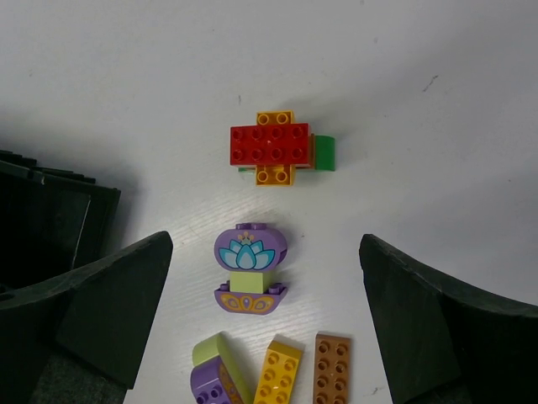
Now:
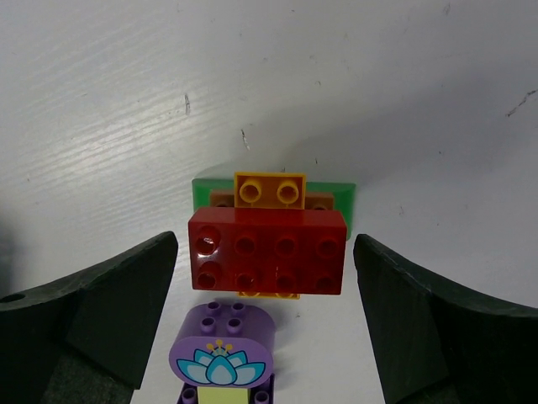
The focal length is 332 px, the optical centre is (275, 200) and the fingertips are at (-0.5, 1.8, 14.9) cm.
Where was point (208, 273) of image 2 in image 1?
[238, 151]
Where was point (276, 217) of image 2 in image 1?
[274, 125]
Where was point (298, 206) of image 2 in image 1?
[287, 123]
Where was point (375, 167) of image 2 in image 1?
[346, 127]
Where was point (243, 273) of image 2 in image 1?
[255, 149]
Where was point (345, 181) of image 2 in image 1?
[327, 135]
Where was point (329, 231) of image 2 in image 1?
[299, 125]
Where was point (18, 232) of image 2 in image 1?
[140, 181]
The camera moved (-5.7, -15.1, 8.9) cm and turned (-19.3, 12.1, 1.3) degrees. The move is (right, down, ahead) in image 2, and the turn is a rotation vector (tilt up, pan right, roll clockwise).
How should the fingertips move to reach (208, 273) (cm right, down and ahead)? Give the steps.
In image 1: (238, 151)
Lens distortion: small
Corrected for the turn = (238, 151) rotated by (19.3, -12.1, -1.3) degrees = (152, 21)
Shift in y = 21 - 273 = -252 px
Pixels from centre = 21 - 200 = -179 px
Depth = (focal length · move down - pixels from centre · move ahead) / shift = (332 · (-15.1) - (-179) · 8.9) / (-252) = (-5013.2 - (-1593.1)) / (-252) = -3420.1 / (-252) = 13.6 cm
Right of the camera = (x - centre x) · depth / focal length = (208 - 275) · 13.6 / 332 = -2.7 cm
Down from the camera = (y - centre y) · depth / focal length = (273 - 200) · 13.6 / 332 = 3.0 cm
From the fingertips = (right, down, depth) - fingertips = (-2.7, 3.0, 13.6) - (-0.5, 1.8, 14.9) = (-2.2, 1.2, -1.3) cm
Would the fingertips close on that exact spot? maybe
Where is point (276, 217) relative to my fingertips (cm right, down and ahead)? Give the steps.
In image 1: (274, 125)
Lens distortion: small
Corrected for the turn = (274, 125) rotated by (19.3, -12.1, -1.3) degrees = (193, -11)
Shift in y = -11 - 217 = -228 px
Pixels from centre = -11 - 200 = -211 px
Depth = (focal length · move down - pixels from centre · move ahead) / shift = (332 · (-15.1) - (-211) · 8.9) / (-228) = (-5013.2 - (-1877.9)) / (-228) = -3135.3 / (-228) = 13.8 cm
Right of the camera = (x - centre x) · depth / focal length = (276 - 275) · 13.8 / 332 = 0.0 cm
Down from the camera = (y - centre y) · depth / focal length = (217 - 200) · 13.8 / 332 = 0.7 cm
From the fingertips = (right, down, depth) - fingertips = (0.0, 0.7, 13.8) - (-0.5, 1.8, 14.9) = (0.5, -1.1, -1.1) cm
Would the fingertips close on that exact spot? maybe
